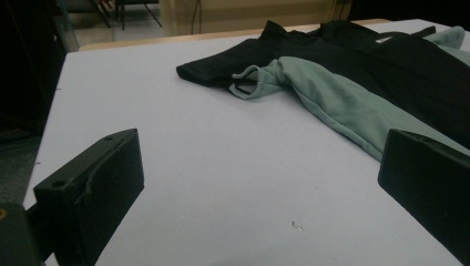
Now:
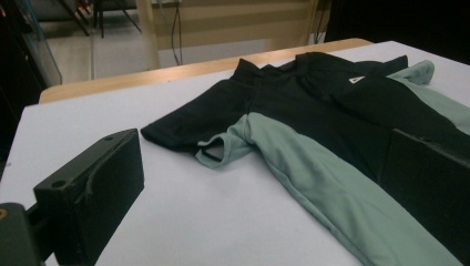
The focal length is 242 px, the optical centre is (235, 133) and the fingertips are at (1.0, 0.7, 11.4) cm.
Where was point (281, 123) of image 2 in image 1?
[312, 62]
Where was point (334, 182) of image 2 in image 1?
[365, 104]
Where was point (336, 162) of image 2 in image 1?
[366, 94]
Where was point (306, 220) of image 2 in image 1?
[337, 139]
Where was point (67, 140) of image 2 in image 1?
[108, 75]
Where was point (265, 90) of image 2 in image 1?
[293, 45]
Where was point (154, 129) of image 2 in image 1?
[189, 67]
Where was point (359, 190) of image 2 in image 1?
[389, 114]
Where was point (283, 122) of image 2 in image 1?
[314, 62]
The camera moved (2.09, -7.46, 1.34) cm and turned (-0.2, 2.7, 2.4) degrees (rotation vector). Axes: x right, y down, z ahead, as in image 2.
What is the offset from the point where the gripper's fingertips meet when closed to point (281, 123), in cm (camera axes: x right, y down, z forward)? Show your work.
Match in image 1: (312, 62)
Lens distortion: small
Corrected for the turn = (312, 62) rotated by (0.2, -2.7, -2.4) degrees = (297, 59)
Disparity in y = 59 - 123 = -64 px
Pixels from centre = 59 - 133 = -74 px
Depth = (focal length · move down - pixels from centre · move ahead) / disparity = (242 · (-7.46) - (-74) · 1.34) / (-64) = (-1805.32 - (-99.16)) / (-64) = -1706.16 / (-64) = 26.7 cm
Right of the camera = (x - centre x) · depth / focal length = (281 - 235) · 26.7 / 242 = 5.1 cm
Down from the camera = (y - centre y) · depth / focal length = (123 - 133) · 26.7 / 242 = -1.1 cm
Offset = (right, down, depth) - fingertips = (5.1, -1.1, 26.7) - (1.0, 0.7, 11.4) = (4.1, -1.8, 15.3) cm
Between the fingers? no
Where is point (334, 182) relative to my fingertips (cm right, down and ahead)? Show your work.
Match in image 1: (365, 104)
Lens distortion: small
Corrected for the turn = (365, 104) rotated by (0.2, -2.7, -2.4) degrees = (349, 99)
Disparity in y = 99 - 182 = -83 px
Pixels from centre = 99 - 133 = -34 px
Depth = (focal length · move down - pixels from centre · move ahead) / disparity = (242 · (-7.46) - (-34) · 1.34) / (-83) = (-1805.32 - (-45.56)) / (-83) = -1759.76 / (-83) = 21.2 cm
Right of the camera = (x - centre x) · depth / focal length = (334 - 235) · 21.2 / 242 = 8.7 cm
Down from the camera = (y - centre y) · depth / focal length = (182 - 133) · 21.2 / 242 = 4.3 cm
Offset = (right, down, depth) - fingertips = (8.7, 4.3, 21.2) - (1.0, 0.7, 11.4) = (7.7, 3.6, 9.8) cm
Between the fingers? no
